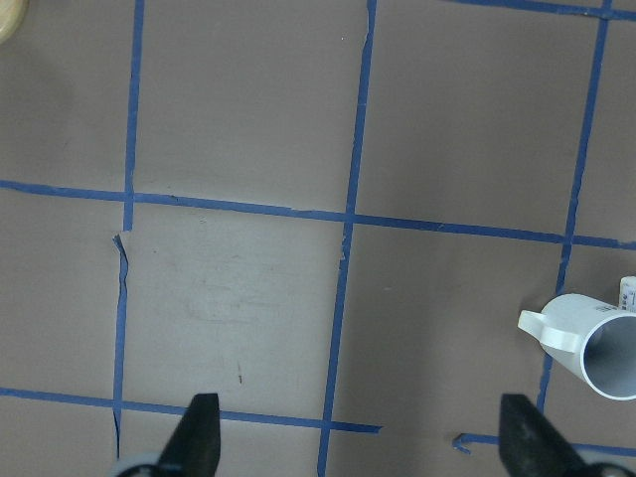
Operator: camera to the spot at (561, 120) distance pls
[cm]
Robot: Its depth is about 48.6 cm.
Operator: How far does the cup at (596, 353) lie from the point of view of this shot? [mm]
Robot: Its depth is about 498 mm.
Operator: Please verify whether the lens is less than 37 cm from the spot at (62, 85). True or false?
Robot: false
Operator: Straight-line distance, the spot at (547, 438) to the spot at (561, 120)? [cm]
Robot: 45.3 cm or so.
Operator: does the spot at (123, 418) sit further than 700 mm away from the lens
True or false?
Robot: false
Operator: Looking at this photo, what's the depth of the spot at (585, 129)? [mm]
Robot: About 487 mm.
